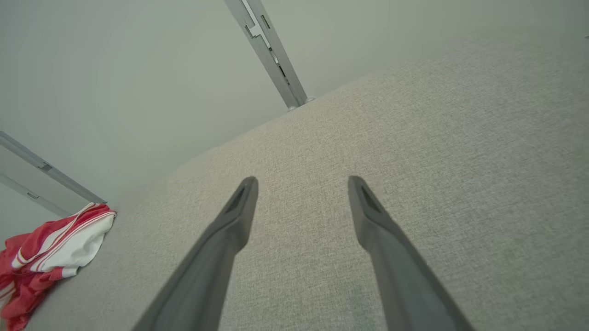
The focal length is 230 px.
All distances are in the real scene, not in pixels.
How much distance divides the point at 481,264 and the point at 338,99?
0.288 metres

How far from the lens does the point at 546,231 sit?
138mm

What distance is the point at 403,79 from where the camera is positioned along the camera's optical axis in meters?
0.324

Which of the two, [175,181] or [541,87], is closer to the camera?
[541,87]

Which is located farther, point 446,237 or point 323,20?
point 323,20

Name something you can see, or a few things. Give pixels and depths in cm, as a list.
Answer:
- garment [51, 248]: 38.5 cm

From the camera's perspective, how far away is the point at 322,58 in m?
0.639

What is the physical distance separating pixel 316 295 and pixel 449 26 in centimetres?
73.3

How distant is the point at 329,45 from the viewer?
0.618 m

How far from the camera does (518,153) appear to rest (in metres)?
0.178

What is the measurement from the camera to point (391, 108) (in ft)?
0.935

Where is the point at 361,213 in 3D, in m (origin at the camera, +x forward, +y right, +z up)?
(0.085, 0.025, -0.019)

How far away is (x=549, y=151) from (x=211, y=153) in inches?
17.67

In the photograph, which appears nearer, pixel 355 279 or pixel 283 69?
pixel 355 279

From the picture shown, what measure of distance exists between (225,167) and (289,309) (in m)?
0.243

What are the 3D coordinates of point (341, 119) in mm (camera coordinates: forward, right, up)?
(315, 65, 60)

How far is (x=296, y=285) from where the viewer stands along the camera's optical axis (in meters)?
0.185

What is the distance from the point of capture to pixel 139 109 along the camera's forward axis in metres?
0.721
